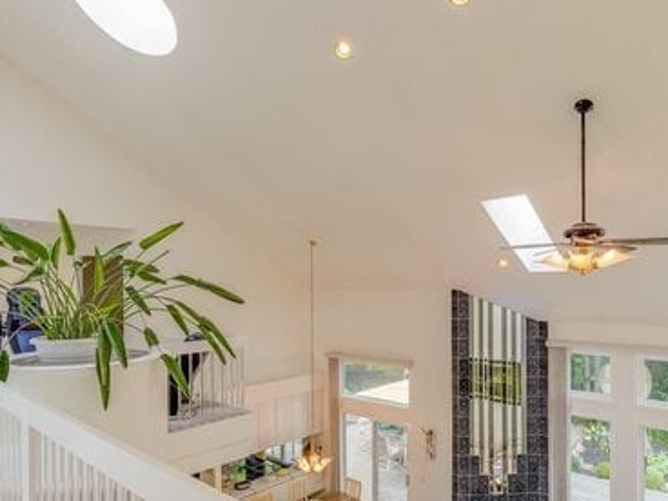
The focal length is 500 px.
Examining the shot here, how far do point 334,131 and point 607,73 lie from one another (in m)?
2.30

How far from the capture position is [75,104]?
602cm

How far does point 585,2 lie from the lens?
2.82 metres

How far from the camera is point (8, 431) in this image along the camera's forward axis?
2.73 m

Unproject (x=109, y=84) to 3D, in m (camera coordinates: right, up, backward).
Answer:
(-2.19, 1.63, -5.42)

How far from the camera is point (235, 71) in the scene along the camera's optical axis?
4.46 m

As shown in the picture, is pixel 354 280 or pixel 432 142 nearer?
pixel 432 142

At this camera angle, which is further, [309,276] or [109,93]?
[309,276]

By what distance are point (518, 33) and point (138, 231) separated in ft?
16.8

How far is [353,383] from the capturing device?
859 centimetres

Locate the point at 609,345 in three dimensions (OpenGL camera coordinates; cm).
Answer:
(359, -124, -610)

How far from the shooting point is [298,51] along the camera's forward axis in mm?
3979

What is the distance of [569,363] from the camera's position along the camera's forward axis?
21.7 feet

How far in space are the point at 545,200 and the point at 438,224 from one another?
52.9 inches

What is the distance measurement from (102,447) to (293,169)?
407 centimetres

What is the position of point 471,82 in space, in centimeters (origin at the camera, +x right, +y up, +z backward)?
(100, 119, -360)

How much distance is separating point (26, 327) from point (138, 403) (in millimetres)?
1818

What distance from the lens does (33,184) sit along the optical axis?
18.9ft

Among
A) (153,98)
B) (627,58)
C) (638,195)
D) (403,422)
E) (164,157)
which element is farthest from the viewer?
(403,422)

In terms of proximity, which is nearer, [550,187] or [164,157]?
[550,187]

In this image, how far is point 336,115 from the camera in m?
4.45

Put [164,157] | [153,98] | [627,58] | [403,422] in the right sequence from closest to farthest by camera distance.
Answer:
[627,58] < [153,98] < [164,157] < [403,422]

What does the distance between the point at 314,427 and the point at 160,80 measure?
5.89 meters
